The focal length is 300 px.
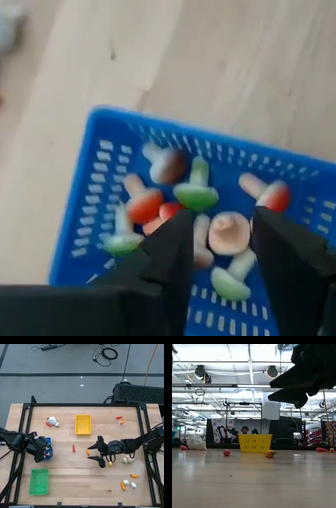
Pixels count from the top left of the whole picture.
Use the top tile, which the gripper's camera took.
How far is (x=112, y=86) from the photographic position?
235mm

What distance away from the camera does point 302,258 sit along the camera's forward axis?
0.07 m

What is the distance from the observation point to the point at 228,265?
205 millimetres

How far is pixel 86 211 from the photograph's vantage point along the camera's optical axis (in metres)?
0.19

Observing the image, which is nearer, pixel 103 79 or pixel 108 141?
pixel 108 141

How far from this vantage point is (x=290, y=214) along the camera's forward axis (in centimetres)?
20.3

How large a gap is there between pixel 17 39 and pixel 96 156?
0.14 meters

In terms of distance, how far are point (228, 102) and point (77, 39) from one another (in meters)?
0.13

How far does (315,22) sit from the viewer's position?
0.21 m

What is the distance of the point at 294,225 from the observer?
0.274ft

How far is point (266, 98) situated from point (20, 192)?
201mm

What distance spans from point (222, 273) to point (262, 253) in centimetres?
11.2

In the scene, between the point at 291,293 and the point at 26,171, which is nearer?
the point at 291,293

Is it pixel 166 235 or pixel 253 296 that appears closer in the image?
pixel 166 235

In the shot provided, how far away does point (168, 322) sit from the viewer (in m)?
0.07

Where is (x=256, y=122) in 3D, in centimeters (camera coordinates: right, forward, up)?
(6.4, 21.4, 3.3)

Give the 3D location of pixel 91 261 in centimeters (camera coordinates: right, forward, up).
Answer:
(-4.9, 19.9, -6.1)
